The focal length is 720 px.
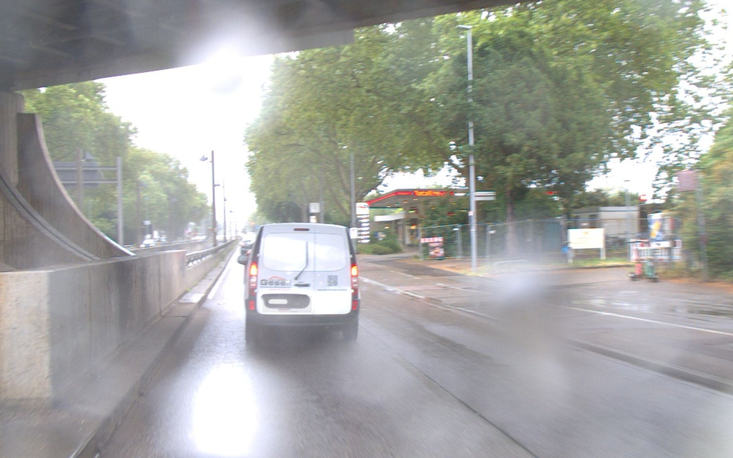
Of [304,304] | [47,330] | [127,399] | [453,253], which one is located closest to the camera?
[47,330]

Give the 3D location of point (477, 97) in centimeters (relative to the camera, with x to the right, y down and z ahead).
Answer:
(469, -528, 3036)

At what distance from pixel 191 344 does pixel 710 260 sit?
15156 millimetres

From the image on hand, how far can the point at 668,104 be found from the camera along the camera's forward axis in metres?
40.0

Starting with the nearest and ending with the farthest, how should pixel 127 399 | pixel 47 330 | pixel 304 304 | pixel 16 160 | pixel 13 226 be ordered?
pixel 47 330 < pixel 127 399 < pixel 304 304 < pixel 13 226 < pixel 16 160

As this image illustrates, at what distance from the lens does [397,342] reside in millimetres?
11180

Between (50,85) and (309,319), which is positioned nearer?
(309,319)

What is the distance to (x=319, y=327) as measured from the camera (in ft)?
33.6

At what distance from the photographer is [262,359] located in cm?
1012

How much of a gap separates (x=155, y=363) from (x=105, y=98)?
64.0m

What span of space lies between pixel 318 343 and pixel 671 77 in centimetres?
3137

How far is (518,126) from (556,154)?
1.97 m

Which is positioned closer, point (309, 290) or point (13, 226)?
point (309, 290)

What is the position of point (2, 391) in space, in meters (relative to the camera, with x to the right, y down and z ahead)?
(-2.92, 1.24, 5.89)

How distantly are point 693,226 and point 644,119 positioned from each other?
1867 cm

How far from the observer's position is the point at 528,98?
29513 millimetres

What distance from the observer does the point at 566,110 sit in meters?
30.9

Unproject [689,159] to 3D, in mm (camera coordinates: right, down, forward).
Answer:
(18295, -3774, 40215)

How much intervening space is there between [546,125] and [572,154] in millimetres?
1678

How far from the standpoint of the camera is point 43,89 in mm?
18656

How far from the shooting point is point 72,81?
59.9ft

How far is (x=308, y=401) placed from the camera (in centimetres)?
1012

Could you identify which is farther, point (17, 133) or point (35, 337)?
point (17, 133)
